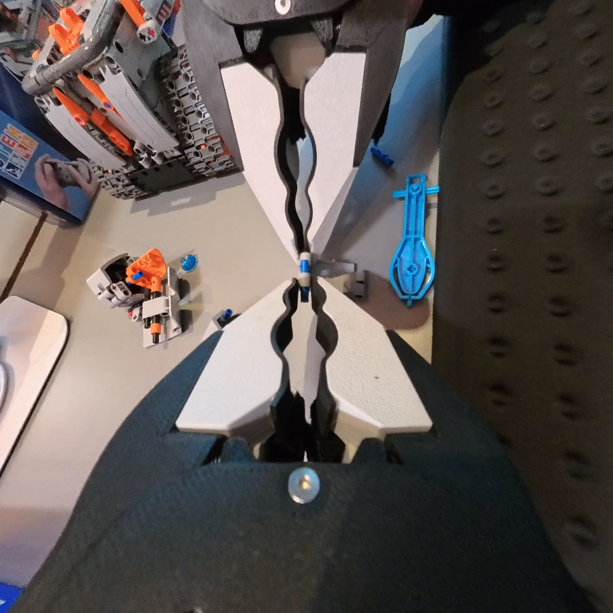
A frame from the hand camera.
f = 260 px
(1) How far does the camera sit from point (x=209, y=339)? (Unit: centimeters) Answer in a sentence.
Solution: The estimated depth of point (x=209, y=339) from the camera is 9 centimetres.
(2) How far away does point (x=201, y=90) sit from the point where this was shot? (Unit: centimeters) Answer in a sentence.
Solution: From the viewpoint of this photo, point (x=201, y=90) is 12 centimetres away.
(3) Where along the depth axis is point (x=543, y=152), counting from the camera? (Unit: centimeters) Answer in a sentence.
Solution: Seen from the camera, point (x=543, y=152) lies at a depth of 14 centimetres.
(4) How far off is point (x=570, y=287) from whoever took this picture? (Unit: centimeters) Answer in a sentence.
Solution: Point (x=570, y=287) is at a depth of 12 centimetres.
